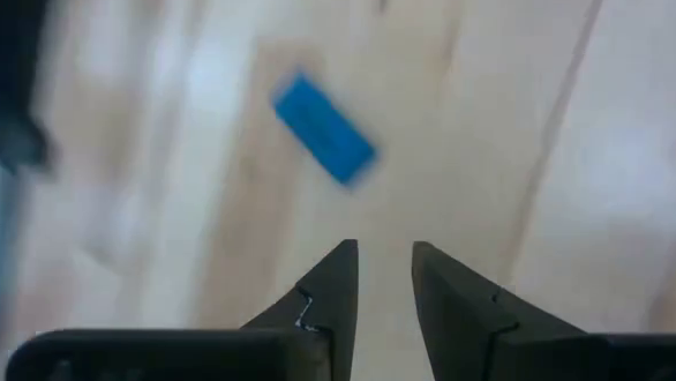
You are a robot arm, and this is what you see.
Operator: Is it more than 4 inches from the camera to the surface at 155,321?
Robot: Yep
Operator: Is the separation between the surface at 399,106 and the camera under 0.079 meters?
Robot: Nope
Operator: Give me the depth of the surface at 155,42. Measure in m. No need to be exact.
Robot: 0.20 meters
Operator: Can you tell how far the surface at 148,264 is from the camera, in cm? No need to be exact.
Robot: 20 centimeters
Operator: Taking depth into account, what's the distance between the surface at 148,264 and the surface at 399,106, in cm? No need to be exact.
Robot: 15 centimeters
